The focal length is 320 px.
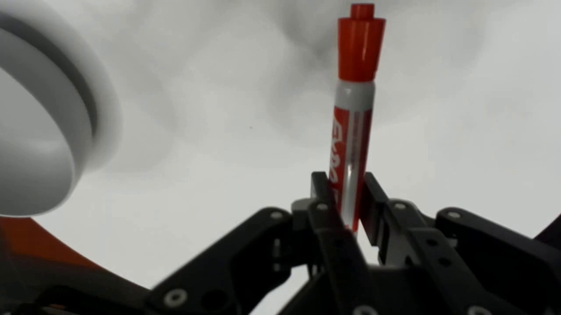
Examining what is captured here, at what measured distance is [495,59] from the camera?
0.743ft

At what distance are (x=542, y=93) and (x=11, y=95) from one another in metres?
0.425

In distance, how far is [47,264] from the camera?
1773 millimetres

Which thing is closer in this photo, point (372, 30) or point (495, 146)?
point (372, 30)

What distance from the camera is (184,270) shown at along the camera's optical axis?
92mm

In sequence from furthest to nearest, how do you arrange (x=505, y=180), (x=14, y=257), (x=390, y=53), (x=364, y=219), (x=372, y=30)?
(x=14, y=257)
(x=505, y=180)
(x=390, y=53)
(x=364, y=219)
(x=372, y=30)

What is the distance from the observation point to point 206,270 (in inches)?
3.60

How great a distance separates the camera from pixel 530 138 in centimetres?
26.1

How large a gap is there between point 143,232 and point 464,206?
1.185ft

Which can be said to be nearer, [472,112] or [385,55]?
[385,55]

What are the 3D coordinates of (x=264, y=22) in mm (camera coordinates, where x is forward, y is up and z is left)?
(229, 97, 13)

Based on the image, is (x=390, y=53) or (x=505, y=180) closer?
(x=390, y=53)

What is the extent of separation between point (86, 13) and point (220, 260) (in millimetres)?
235

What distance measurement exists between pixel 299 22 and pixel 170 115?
139 mm

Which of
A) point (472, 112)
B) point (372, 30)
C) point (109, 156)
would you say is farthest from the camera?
point (109, 156)

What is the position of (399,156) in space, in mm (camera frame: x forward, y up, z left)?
(286, 2, -104)

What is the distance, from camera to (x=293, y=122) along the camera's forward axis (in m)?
0.276

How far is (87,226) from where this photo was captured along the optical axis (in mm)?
399

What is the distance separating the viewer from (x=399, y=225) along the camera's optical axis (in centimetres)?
11.3

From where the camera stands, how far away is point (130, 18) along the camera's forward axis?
237 mm

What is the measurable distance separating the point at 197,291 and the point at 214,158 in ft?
0.764

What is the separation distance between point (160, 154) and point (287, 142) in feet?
0.416

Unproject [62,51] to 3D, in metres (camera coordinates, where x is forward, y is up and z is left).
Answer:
(0.257, 0.086, 0.176)
